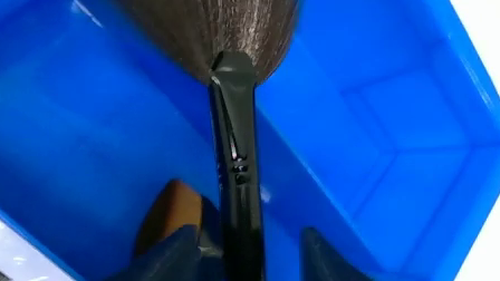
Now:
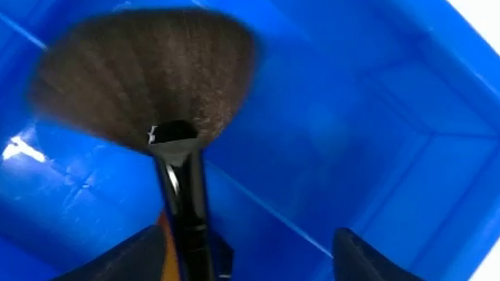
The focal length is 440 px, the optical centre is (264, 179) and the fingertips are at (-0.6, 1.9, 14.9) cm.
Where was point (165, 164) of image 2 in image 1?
[223, 93]
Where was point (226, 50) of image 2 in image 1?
[282, 5]
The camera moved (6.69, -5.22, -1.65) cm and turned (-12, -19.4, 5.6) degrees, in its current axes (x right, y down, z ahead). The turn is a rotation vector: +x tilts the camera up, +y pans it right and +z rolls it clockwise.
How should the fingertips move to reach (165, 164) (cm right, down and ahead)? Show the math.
Match in image 1: (223, 93)
Lens distortion: small
Without the rotation = (223, 93) rotated by (12, 19.4, -5.6) degrees = (363, -15)
Shift in x = 363 - 165 = 198 px
Pixels from centre = 363 - 264 = 99 px
Depth = (focal length × move right - pixels from centre × move ahead) / shift = (440 × 6.69 - 99 × (-1.65)) / 198 = (2943.6 - (-163.35)) / 198 = 3106.95 / 198 = 15.7 cm
Right of the camera = (x - centre x) × depth / focal length = (165 - 264) × 15.7 / 440 = -3.5 cm
Down from the camera = (y - centre y) × depth / focal length = (164 - 179) × 15.7 / 440 = -0.5 cm
Offset = (right, down, depth) - fingertips = (-3.5, -0.5, 15.7) - (-0.6, 1.9, 14.9) = (-2.9, -2.4, 0.8) cm
Between the fingers? no
